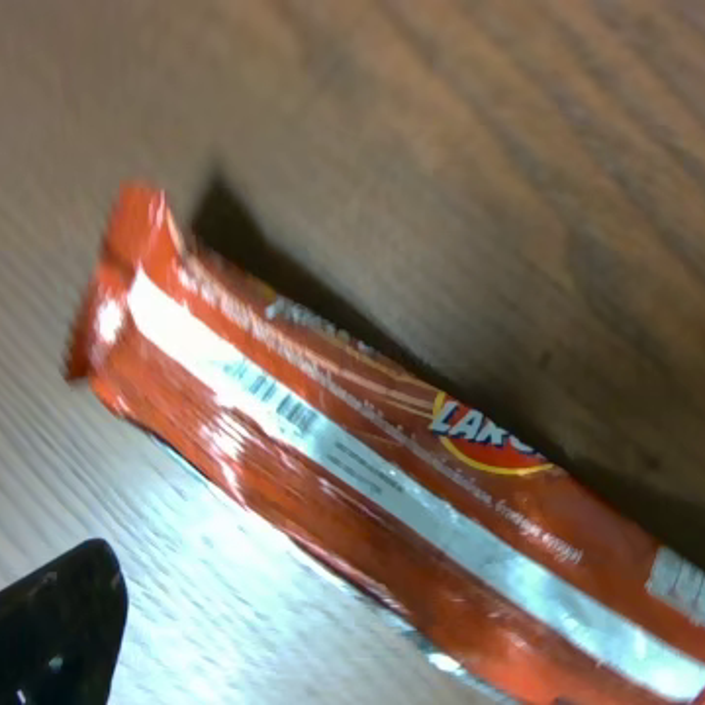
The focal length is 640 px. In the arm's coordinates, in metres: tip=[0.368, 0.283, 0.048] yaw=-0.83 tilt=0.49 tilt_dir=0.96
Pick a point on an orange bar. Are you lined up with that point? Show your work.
Orange bar: at (392, 492)
Going straight down, the gripper lands at: (448, 523)
Offset right in the picture: about -0.012 m
Offset up in the picture: about 0.007 m
Picture right, in the arm's axes = (cos(yaw), sin(yaw)) = (cos(-0.83), sin(-0.83)) = (0.675, -0.738)
Picture up, in the arm's axes = (-sin(yaw), cos(yaw)) = (0.738, 0.675)
Move = offset right * picture right + offset up * picture up = -0.012 * (0.675, -0.738) + 0.007 * (0.738, 0.675) = (-0.003, 0.014) m
New position = tip + move = (0.368, 0.283) + (-0.003, 0.014) = (0.365, 0.297) m
Length of the move = sqrt((-0.003)^2 + 0.014^2) = 0.014 m
Lined up (within 0.02 m)? 0.014 < 0.02, so yes
